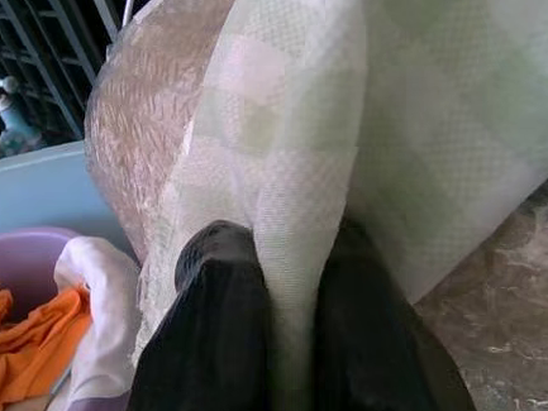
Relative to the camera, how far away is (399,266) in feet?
0.277

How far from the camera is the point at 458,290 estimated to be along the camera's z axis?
0.296 feet

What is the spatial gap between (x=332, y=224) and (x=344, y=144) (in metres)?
0.011

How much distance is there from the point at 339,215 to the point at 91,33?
1131 millimetres

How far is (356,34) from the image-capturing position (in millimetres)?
64

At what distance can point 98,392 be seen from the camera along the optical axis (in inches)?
14.20

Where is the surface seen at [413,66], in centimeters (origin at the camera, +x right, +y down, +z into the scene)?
(2.0, -2.0, 7.5)

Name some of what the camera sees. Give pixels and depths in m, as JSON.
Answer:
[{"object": "fabric", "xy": [409, 94], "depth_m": 0.077}]

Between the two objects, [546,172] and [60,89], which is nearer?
[546,172]

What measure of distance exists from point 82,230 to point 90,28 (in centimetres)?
65.1

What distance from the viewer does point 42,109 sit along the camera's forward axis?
1.233 meters

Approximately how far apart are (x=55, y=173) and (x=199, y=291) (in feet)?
1.756

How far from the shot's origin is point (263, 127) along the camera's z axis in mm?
80

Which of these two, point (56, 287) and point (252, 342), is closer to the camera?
point (252, 342)

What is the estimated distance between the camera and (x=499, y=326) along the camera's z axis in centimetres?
9.0

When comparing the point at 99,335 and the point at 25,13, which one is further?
the point at 25,13

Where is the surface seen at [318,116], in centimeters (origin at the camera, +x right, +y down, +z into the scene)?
(0.6, -1.1, 6.5)

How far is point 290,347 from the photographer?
0.069 m
